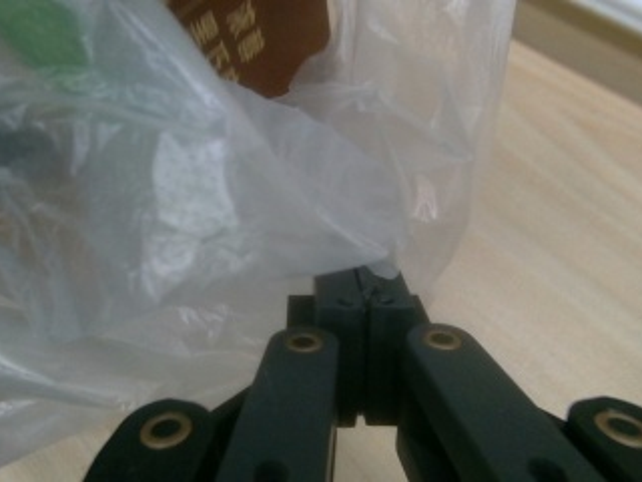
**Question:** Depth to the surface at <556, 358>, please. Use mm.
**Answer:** 144

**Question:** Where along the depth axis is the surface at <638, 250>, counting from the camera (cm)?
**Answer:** 15.3

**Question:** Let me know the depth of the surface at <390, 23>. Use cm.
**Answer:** 18.3

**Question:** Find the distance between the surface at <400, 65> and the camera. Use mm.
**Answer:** 179

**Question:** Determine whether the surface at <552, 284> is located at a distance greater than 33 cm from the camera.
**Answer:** No.

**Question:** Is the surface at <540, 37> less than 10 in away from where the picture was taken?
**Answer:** Yes.

